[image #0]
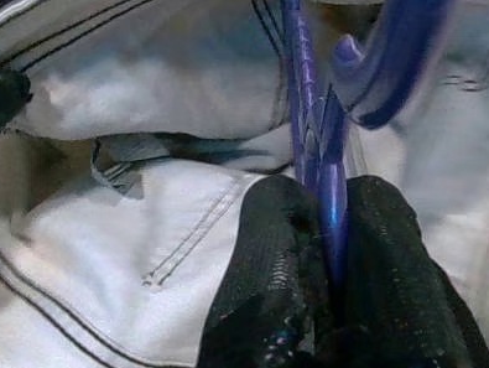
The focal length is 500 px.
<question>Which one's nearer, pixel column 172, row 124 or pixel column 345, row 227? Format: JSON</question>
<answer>{"value": "pixel column 345, row 227"}</answer>
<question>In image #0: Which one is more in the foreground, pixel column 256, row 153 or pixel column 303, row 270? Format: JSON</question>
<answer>{"value": "pixel column 303, row 270"}</answer>
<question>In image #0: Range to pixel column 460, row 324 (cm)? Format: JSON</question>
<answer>{"value_cm": 6}</answer>
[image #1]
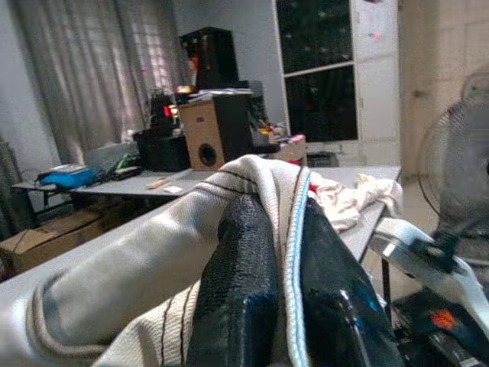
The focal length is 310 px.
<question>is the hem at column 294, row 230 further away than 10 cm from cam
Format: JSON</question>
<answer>{"value": false}</answer>
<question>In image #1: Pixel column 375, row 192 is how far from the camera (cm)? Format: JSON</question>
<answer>{"value_cm": 84}</answer>
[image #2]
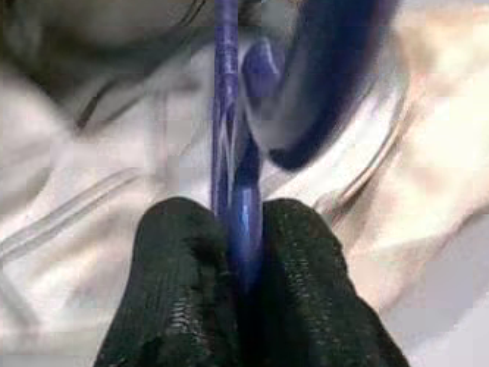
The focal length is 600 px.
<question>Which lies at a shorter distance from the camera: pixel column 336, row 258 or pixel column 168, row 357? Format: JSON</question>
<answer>{"value": "pixel column 168, row 357"}</answer>
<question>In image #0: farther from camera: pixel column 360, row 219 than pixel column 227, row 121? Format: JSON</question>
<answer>{"value": false}</answer>
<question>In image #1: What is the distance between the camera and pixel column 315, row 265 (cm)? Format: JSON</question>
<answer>{"value_cm": 6}</answer>
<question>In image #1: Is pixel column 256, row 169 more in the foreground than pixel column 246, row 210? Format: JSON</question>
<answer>{"value": false}</answer>
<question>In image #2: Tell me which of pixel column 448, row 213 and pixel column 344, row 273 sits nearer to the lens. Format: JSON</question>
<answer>{"value": "pixel column 344, row 273"}</answer>
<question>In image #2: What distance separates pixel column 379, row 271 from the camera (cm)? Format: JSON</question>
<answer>{"value_cm": 27}</answer>
